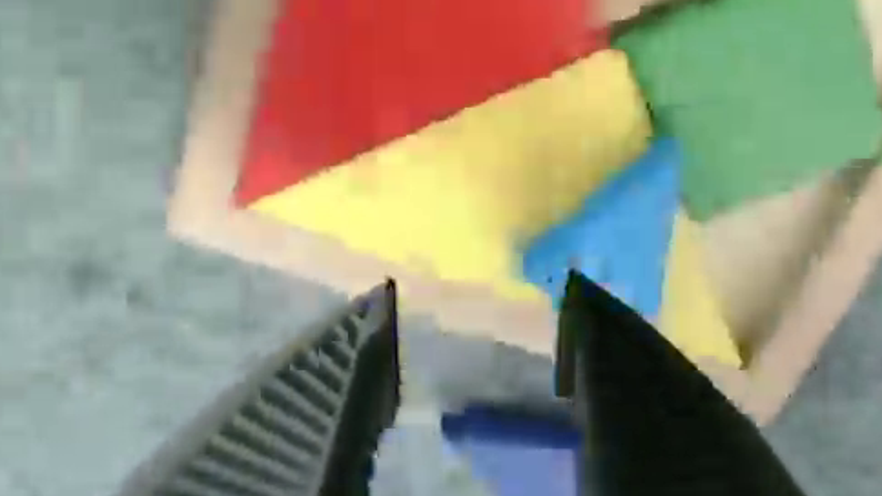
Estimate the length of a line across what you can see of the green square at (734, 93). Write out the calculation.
Physical span ≈ 3.5 cm
Edges: (656, 126), (867, 40)
Span in pixels = √((867 - 656)² + (126 - 40)²) = 228 px
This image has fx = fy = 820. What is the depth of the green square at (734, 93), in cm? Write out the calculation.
Distance from the camera = focal length × physical span / span in pixels = 820 × 3.5 / 228 = 12.6 cm
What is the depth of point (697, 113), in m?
0.134
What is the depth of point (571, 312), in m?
0.120
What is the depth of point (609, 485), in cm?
8.7
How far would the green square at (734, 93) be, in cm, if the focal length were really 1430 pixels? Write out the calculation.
Distance from the camera = focal length × physical span / span in pixels = 1430 × 3.5 / 228 = 22.0 cm
